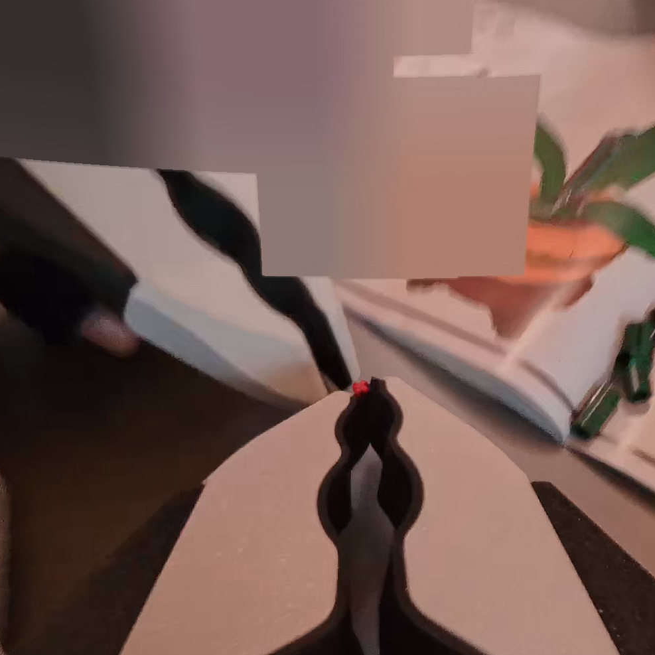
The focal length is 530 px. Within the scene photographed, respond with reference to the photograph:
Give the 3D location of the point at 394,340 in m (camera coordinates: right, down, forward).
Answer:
(0.024, 0.007, 0.189)

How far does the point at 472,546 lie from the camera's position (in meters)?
0.07

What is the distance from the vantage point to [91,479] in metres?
0.18

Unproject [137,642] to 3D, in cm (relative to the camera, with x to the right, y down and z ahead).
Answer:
(-2.4, 4.0, 6.3)

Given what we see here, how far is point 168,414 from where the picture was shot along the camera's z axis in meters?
0.19

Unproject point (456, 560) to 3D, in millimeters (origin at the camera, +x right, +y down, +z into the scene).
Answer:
(19, 35, 72)

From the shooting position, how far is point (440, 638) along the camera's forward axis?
60mm

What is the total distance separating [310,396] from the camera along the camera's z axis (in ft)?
0.47

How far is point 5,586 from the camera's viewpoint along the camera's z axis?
159 mm

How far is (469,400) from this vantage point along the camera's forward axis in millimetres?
167

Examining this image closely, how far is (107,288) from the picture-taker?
0.13m

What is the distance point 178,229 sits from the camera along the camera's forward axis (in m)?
0.14
